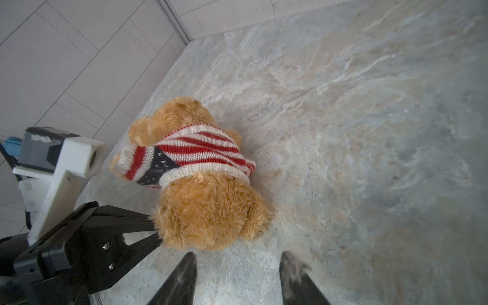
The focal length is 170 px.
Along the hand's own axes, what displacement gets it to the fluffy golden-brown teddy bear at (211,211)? 0.8 inches to the left; 0.9 inches down; 2.5 inches forward
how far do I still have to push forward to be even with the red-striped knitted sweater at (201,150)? 4.1 inches
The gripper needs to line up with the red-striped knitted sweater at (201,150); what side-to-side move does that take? 1.3 inches to the left
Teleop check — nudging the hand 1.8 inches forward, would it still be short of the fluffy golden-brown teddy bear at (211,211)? Yes
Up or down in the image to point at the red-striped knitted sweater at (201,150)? Up
